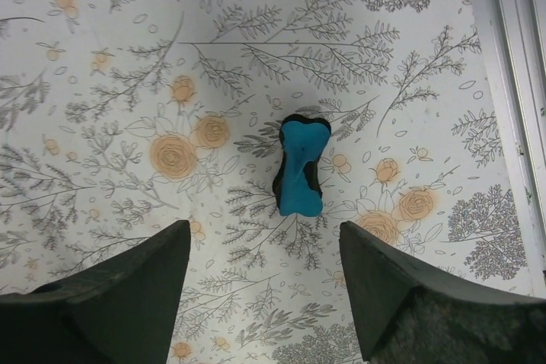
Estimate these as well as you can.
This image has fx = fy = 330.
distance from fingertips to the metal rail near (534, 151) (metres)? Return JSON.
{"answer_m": 0.234}
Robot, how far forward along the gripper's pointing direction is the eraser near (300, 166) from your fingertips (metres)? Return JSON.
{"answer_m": 0.082}
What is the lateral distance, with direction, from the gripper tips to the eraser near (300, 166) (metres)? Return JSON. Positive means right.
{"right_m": 0.026}
